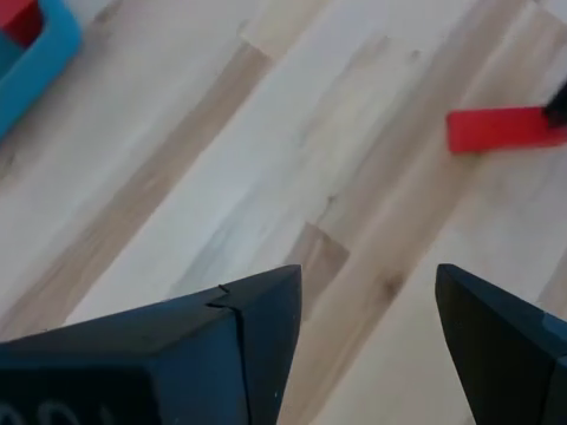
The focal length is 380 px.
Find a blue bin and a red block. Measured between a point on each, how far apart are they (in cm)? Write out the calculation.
Blue bin: pixel (14, 71), depth ≈ 24.1 cm
Red block: pixel (484, 130), depth ≈ 28.5 cm
Offset in the image plane ≈ 31.6 cm
Depth offset = 28.5 − 24.1 = 4.4 cm
Total distance = √(offset in the image plane² + depth offset²) = √(31.6² + 4.4²) = 31.9 cm
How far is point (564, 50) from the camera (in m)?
0.314
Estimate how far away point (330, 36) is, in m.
0.300
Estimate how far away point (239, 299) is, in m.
0.077
